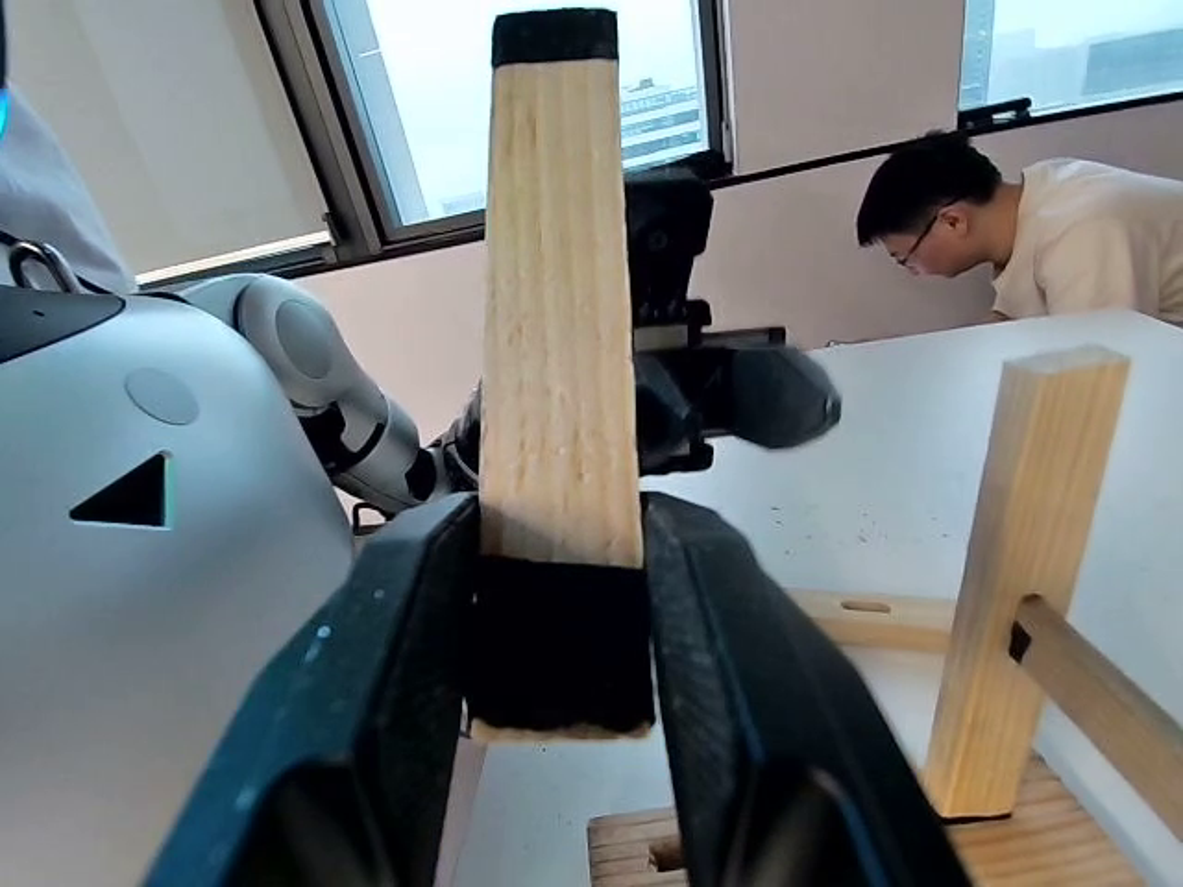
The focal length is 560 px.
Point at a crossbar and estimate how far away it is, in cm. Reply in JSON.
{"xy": [1102, 692], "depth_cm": 19.0}
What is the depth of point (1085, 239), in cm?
85.0
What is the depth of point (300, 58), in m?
1.240
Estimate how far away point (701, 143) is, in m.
1.269
